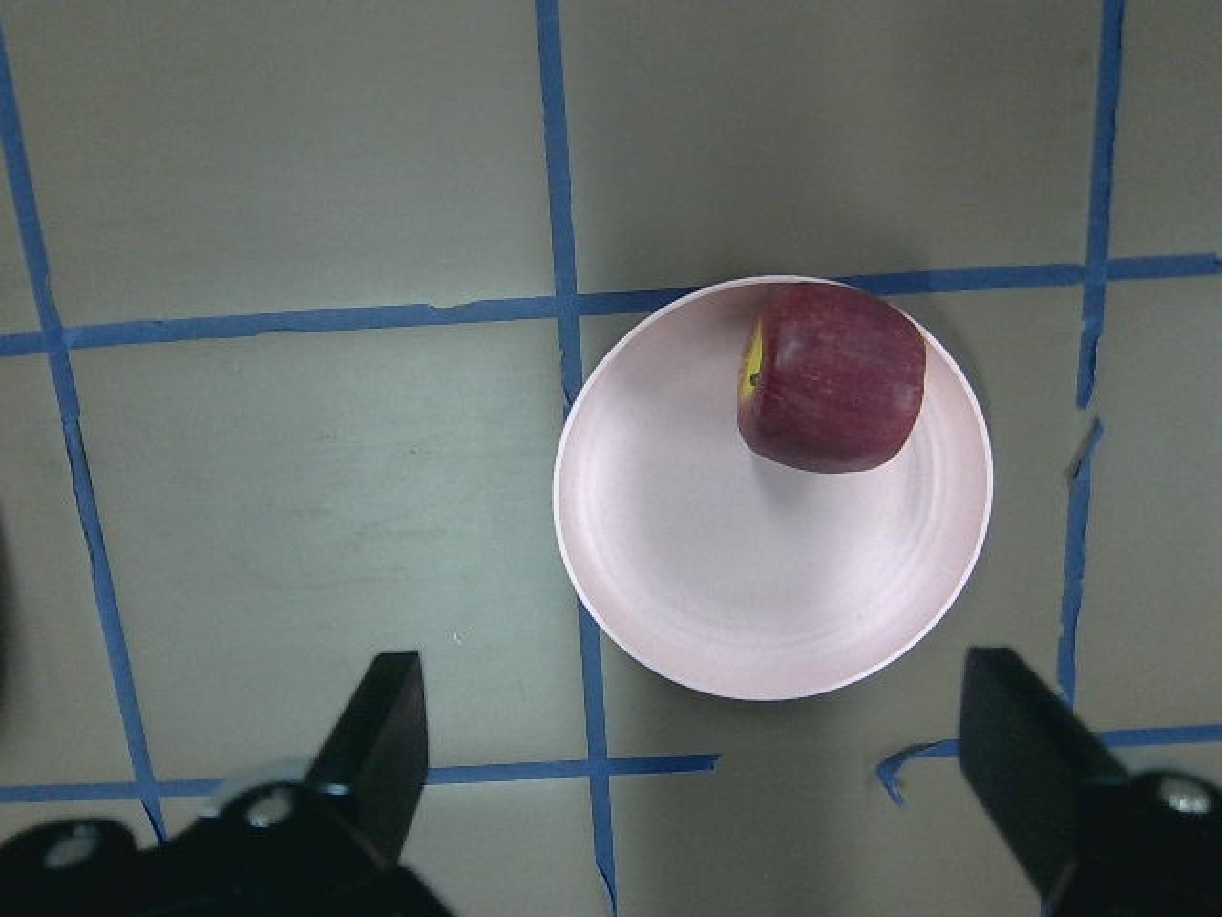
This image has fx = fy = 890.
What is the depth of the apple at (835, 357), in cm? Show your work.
Physical span ≈ 7.3 cm
Opposite edges: (817, 470), (847, 287)
Apparent span = √((847 − 817)² + (470 − 287)²) = 185 px
Distance = focal length × physical span ÷ apparent span = 890 × 7.3 ÷ 185 = 35.1 cm
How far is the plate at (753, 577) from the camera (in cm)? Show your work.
Physical span ≈ 19.7 cm
Opposite edges: (554, 488), (991, 488)
Apparent span = 991 − 554 = 437 px
Distance = focal length × physical span ÷ apparent span = 890 × 19.7 ÷ 437 = 40.1 cm
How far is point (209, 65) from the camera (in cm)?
38.4
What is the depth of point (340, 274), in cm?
40.6
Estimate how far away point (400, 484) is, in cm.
43.0
